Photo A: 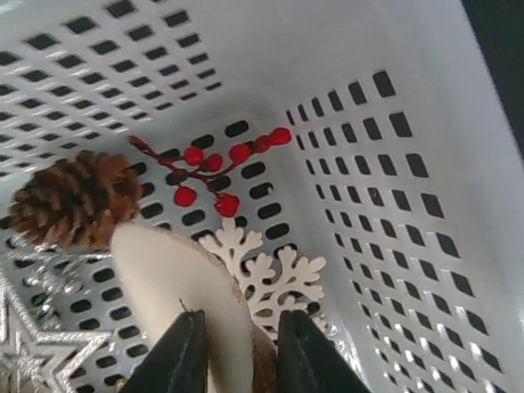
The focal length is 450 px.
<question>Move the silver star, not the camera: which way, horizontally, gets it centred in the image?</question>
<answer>Right.</answer>
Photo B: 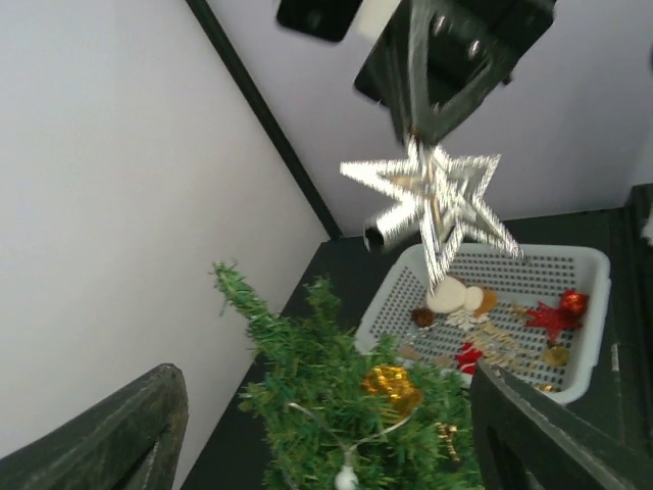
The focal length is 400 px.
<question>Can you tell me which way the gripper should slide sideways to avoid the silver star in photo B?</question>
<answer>Left.</answer>
